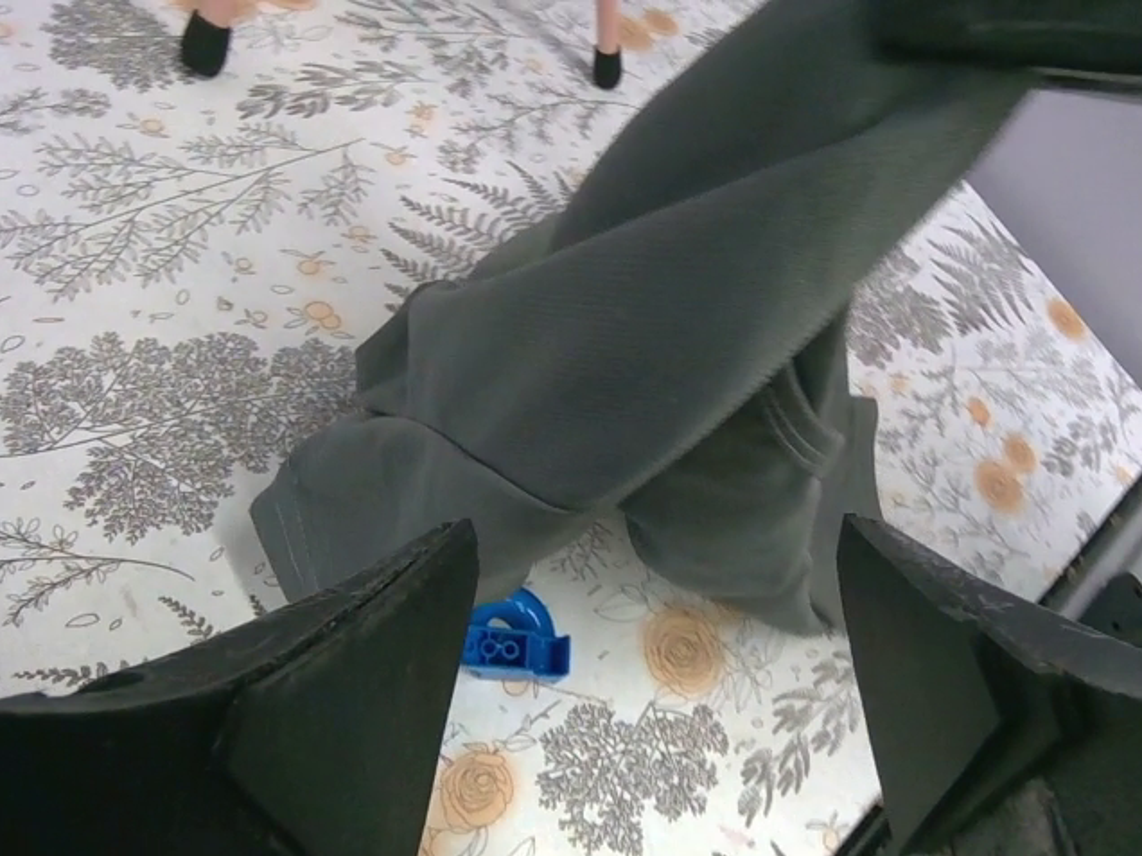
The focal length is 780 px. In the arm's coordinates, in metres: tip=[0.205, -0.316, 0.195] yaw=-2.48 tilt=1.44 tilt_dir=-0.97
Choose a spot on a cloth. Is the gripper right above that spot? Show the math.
Cloth: at (693, 341)
Going straight down, the gripper lands at: (449, 719)
Gap right in the image ≈ -0.011 m, ignoring height (the point only appears right of the landing spot because of the viewpoint)
Gap up in the image ≈ 0.017 m
Image right, in the arm's axes = (cos(yaw), sin(yaw)) = (cos(-2.48), sin(-2.48)) = (-0.789, -0.614)
Image up, in the arm's axes = (-sin(yaw), cos(yaw)) = (0.614, -0.789)
Move = gap right × image right + gap up × image up = -0.011 × (-0.789, -0.614) + 0.017 × (0.614, -0.789) = (0.019, -0.007) m
Goal = tip + move = (0.205, -0.316) + (0.019, -0.007) = (0.224, -0.323) m
Distance to move = √(0.019² + (-0.007)²) = 0.02025 m
Lined up (within 0.02 m)? 0.02025 ≥ 0.02, so no
